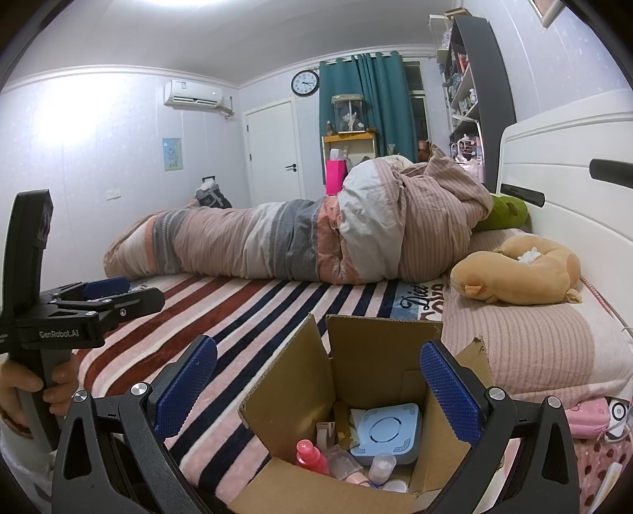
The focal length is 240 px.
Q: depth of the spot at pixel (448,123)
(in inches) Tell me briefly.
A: Somewhere near 85.7 inches.
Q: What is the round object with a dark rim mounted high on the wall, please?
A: A wall clock
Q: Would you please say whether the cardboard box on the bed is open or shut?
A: Open
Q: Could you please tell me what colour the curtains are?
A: Teal
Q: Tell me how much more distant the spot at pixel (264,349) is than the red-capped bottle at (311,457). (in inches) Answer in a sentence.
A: The spot at pixel (264,349) sits 12.2 inches further back.
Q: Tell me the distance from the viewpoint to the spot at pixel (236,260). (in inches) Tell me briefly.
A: Somewhere near 30.6 inches.
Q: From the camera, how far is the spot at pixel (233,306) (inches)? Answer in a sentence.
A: It's about 26.3 inches away.
